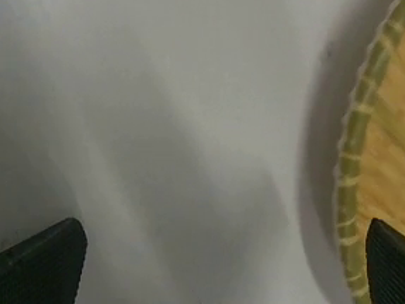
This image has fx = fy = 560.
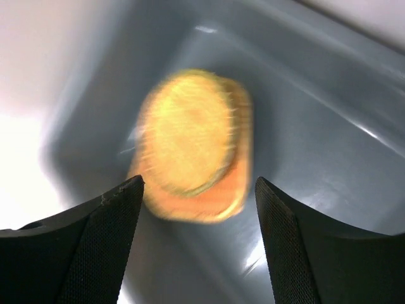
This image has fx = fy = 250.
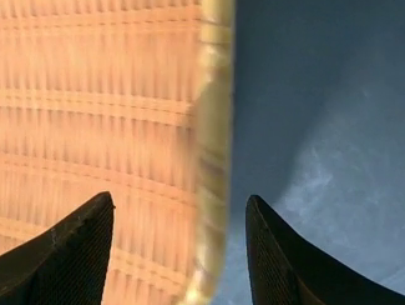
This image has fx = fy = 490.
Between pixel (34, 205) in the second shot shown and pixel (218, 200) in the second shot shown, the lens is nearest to pixel (218, 200) in the second shot shown.
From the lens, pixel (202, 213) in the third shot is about 16.8 cm away.
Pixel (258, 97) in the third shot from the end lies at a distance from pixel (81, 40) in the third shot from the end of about 5.9 cm.
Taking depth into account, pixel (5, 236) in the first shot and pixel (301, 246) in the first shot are 10.4 cm apart.
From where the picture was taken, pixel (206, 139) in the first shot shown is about 16.9 cm away.
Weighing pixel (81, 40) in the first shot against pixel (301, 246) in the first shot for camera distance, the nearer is pixel (81, 40) in the first shot.
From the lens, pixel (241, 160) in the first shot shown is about 17.8 cm away.
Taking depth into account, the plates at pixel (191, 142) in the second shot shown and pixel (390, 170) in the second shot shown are 25.2 cm apart.
